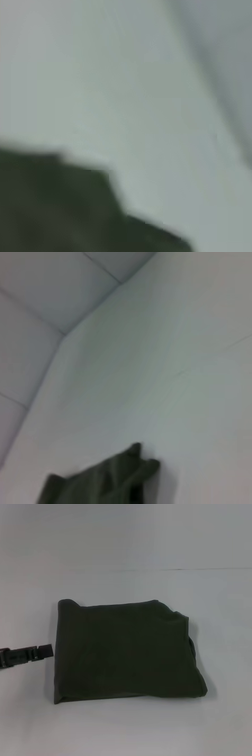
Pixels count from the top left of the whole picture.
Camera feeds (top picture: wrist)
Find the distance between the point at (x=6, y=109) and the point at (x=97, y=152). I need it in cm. I get 10.5 centimeters.
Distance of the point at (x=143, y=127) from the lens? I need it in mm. The point at (x=143, y=127) sits about 656 millimeters away.
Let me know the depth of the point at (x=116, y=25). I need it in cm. Close to 76.2 centimeters.
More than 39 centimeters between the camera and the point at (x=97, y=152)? yes
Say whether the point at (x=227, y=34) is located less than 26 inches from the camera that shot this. no
